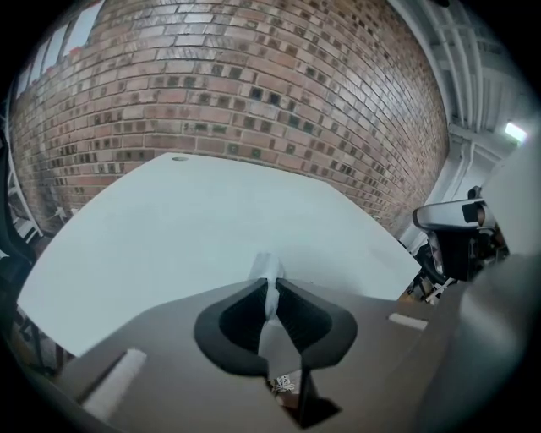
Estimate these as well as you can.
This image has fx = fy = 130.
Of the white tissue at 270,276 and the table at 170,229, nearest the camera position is the white tissue.
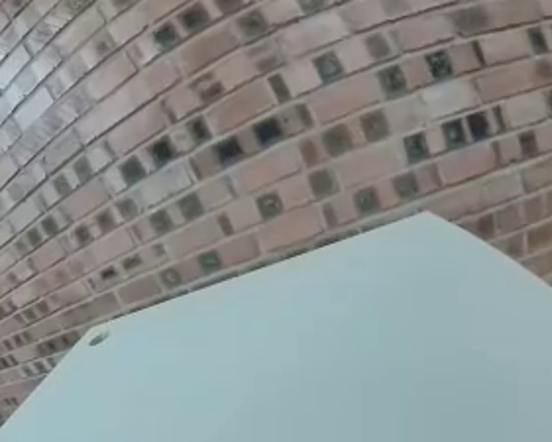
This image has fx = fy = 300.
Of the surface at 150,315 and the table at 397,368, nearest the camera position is the table at 397,368.
